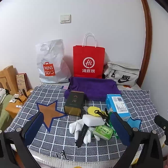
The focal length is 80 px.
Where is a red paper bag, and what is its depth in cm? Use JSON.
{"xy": [89, 62], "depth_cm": 55.1}
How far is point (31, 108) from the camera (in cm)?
38.4
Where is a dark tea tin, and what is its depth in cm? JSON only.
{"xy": [74, 103], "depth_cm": 35.4}
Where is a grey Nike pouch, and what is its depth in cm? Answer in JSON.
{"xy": [121, 73], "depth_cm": 55.9}
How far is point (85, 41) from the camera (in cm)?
56.5
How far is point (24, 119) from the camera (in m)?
0.32
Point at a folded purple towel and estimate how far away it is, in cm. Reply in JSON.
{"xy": [92, 88], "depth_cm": 56.0}
